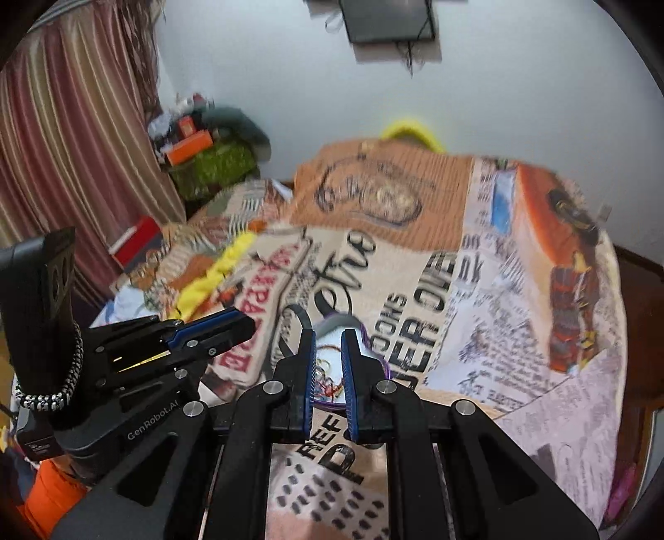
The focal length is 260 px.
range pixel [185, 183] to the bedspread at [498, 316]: 175.4 centimeters
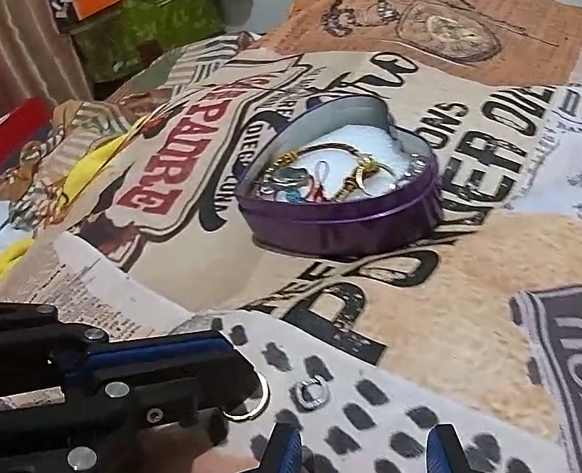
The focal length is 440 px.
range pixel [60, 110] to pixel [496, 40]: 94.4 centimeters
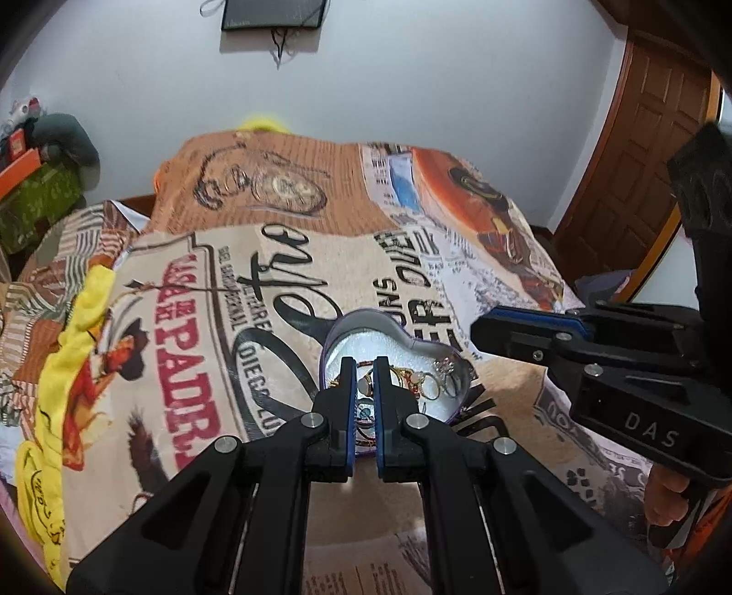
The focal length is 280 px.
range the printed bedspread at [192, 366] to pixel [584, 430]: 32.6 centimeters
